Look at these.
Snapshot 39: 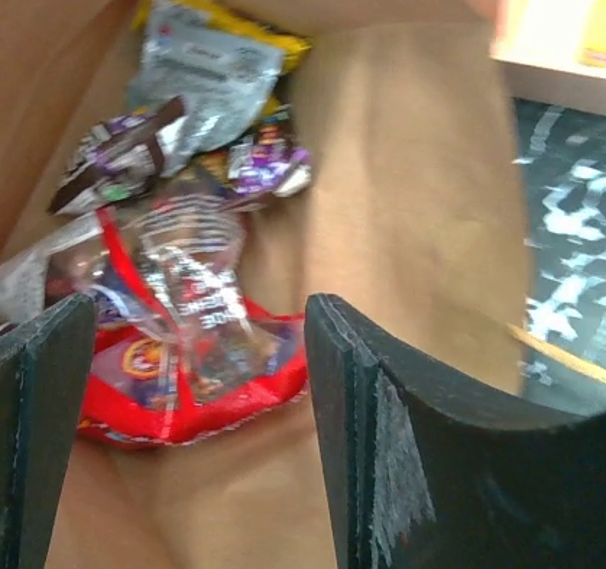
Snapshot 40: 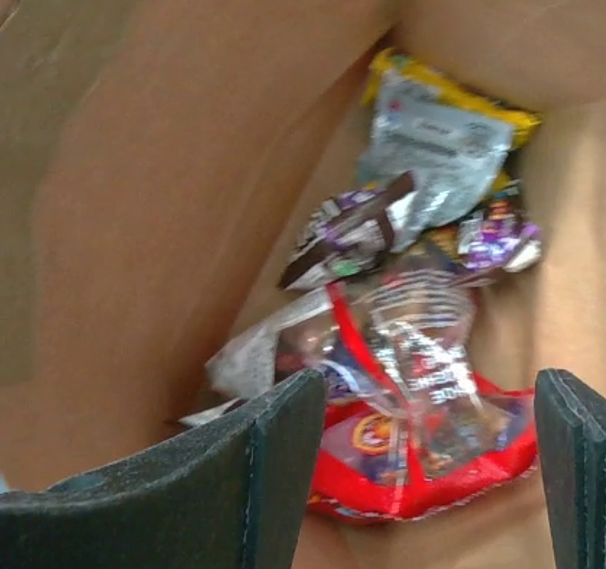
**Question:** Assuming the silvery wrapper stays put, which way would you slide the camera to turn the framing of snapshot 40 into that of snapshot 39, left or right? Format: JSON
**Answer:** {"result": "right"}

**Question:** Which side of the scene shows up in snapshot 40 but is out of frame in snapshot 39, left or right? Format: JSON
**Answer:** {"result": "left"}

